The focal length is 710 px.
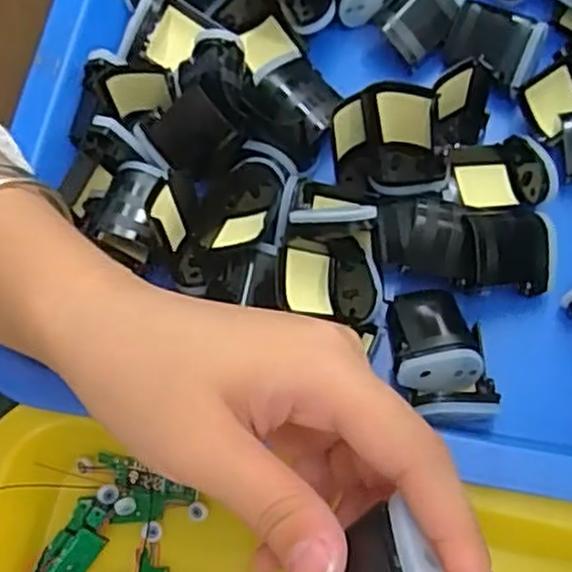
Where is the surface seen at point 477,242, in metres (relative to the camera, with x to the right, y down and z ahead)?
(0.081, -0.017, 0.298)

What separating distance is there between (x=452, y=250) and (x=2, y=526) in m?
0.21

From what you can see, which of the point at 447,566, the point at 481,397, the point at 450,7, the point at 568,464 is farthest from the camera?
the point at 450,7

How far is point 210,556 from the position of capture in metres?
0.28

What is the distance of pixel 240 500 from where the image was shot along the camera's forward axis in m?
0.18

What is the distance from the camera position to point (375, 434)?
0.552 feet

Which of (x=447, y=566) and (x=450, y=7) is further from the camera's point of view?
(x=450, y=7)

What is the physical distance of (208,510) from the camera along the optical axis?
0.934ft

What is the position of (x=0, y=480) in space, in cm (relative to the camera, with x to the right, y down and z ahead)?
(-10.5, 7.3, 26.9)

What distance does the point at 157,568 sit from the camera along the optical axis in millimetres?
278

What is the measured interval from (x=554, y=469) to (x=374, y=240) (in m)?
0.12

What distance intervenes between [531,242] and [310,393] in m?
0.16

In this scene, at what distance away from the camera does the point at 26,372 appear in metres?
0.28

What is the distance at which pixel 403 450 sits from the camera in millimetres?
167

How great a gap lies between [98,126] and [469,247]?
16.4 centimetres

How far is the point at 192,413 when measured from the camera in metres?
0.18

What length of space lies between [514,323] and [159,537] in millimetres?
179

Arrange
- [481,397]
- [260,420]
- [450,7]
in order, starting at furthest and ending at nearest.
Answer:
1. [450,7]
2. [481,397]
3. [260,420]

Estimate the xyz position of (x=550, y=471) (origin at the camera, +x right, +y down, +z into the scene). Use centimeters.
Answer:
(9.8, 6.8, 24.9)

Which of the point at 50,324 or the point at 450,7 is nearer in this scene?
the point at 50,324

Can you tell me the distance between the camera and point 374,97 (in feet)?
1.02

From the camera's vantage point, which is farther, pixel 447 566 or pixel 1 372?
pixel 1 372

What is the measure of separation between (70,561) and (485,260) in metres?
0.21
